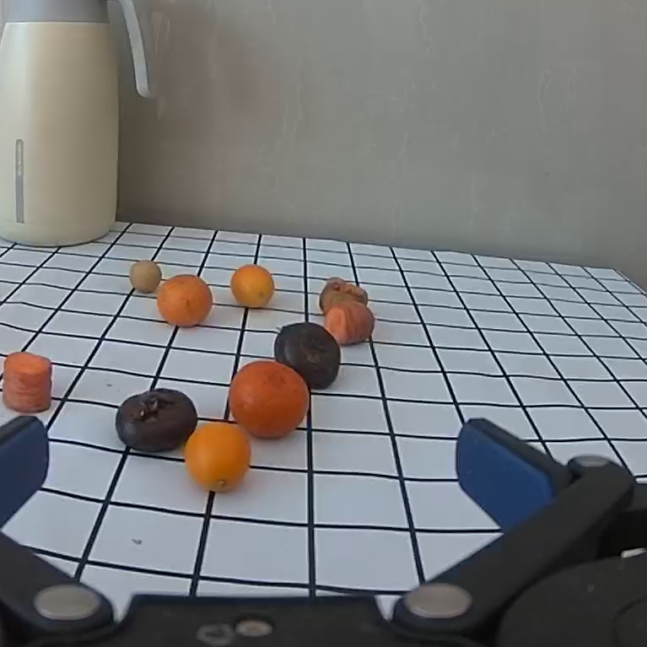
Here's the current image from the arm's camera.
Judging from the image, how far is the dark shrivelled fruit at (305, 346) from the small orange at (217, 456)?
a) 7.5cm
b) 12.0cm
b
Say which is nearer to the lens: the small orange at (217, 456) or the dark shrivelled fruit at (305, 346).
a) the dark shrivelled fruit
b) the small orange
b
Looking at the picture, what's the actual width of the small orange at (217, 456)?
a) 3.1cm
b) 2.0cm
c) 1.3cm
a
